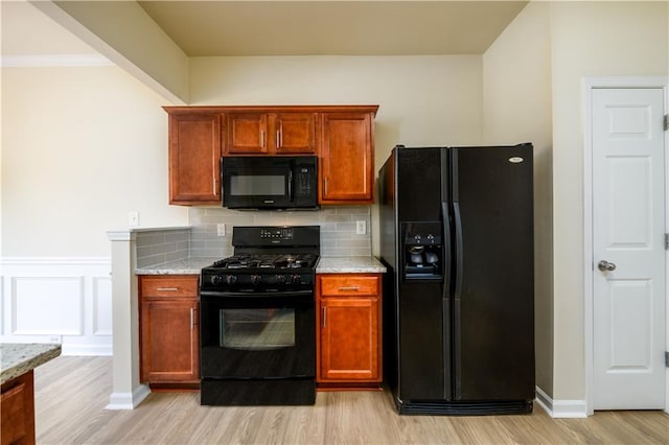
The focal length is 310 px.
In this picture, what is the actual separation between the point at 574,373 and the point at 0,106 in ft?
17.1

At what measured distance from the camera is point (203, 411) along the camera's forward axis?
2.07 meters

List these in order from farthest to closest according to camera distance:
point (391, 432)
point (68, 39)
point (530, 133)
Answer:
point (68, 39) → point (530, 133) → point (391, 432)

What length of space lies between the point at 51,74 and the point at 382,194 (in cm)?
328

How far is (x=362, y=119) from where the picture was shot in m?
2.51

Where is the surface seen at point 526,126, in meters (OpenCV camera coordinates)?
(1.40, -0.70, 2.24)

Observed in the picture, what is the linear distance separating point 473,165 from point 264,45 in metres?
2.03

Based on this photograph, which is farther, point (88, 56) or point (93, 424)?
point (88, 56)

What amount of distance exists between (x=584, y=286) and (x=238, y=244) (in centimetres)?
262

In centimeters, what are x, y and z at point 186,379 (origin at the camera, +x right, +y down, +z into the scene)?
(-106, 112, 220)

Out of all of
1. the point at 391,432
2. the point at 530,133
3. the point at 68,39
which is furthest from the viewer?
the point at 68,39

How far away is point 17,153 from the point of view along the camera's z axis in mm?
2900

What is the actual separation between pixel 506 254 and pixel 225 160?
2164mm

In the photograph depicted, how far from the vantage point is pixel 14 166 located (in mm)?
2904

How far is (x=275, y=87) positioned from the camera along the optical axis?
9.43 feet

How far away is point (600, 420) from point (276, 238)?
2.61 meters

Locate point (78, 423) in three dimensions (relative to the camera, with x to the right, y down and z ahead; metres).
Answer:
(-1.63, 1.28, 1.96)

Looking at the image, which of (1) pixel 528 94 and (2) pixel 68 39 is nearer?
(1) pixel 528 94

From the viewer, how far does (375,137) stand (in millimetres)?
2873

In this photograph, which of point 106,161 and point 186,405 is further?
point 106,161

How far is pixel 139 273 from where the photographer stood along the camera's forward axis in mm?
2176

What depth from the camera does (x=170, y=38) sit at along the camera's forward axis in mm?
2561

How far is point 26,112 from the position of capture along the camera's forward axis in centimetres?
289
